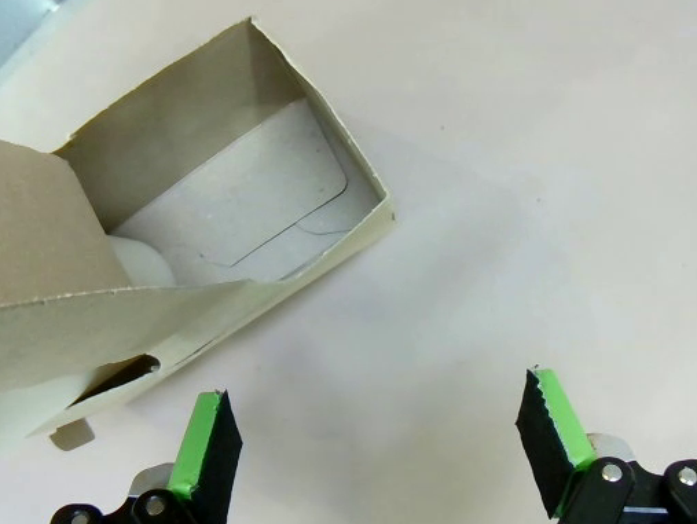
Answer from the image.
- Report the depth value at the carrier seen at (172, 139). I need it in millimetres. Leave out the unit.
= 218
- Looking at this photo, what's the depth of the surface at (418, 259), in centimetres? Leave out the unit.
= 23.8
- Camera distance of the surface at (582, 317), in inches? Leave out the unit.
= 8.8
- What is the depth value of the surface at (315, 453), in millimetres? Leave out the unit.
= 238
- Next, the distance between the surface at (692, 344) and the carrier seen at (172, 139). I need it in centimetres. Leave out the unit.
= 27.9
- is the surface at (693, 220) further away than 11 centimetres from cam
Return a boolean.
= true
